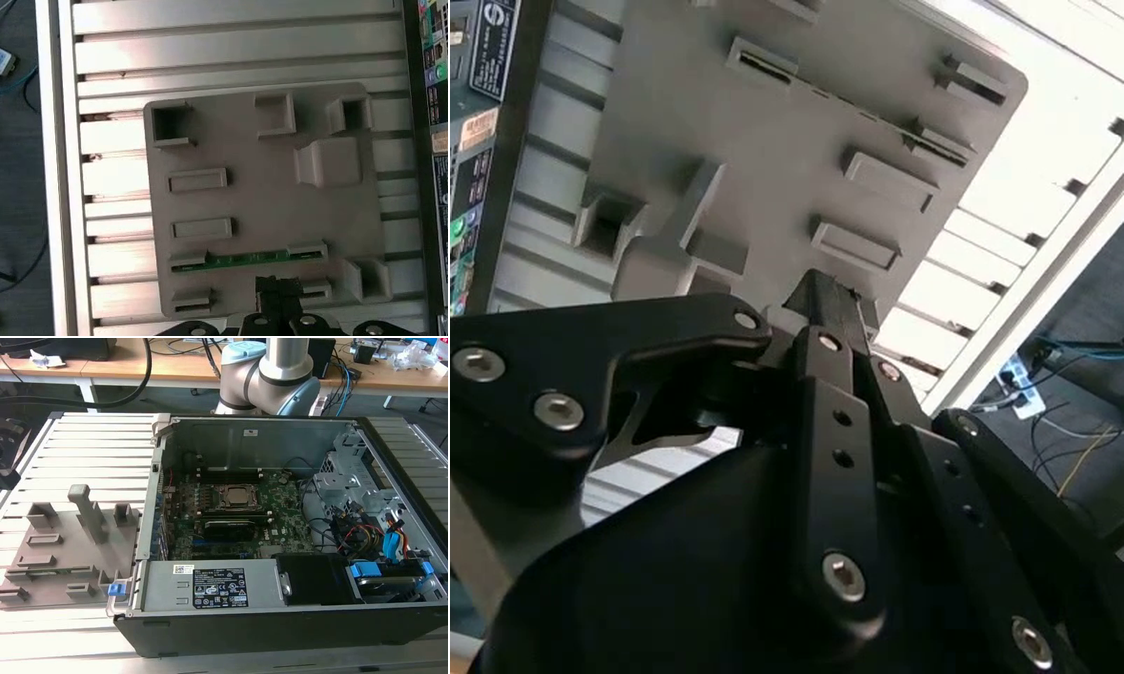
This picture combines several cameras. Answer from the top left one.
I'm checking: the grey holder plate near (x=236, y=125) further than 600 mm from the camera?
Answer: no
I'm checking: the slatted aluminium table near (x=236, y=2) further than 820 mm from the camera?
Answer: no
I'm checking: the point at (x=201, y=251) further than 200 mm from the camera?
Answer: yes
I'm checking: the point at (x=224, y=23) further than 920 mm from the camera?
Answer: no
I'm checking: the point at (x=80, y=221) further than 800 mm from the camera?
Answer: no
